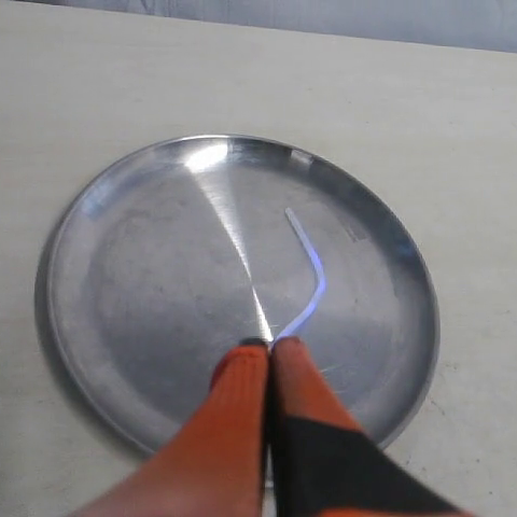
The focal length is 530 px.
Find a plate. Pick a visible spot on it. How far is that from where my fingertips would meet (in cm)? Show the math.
Where the fingertips would meet: at (273, 375), depth ≈ 12.0 cm
Plate: at (178, 261), depth ≈ 36.5 cm
Ahead = object depth - fingertip depth = 36.5 - 12.0 = 24.5 cm
Right of the fingertips ≈ -6.2 cm
Down from the fingertips ≈ -1.4 cm
Straight-line distance = sqrt(ahead^2 + right^2 + down^2) = sqrt(24.5^2 + (-6.2)^2 + (-1.4)^2) = 25.3 cm
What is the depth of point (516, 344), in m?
0.389
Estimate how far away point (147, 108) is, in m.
0.456
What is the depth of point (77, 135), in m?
0.416
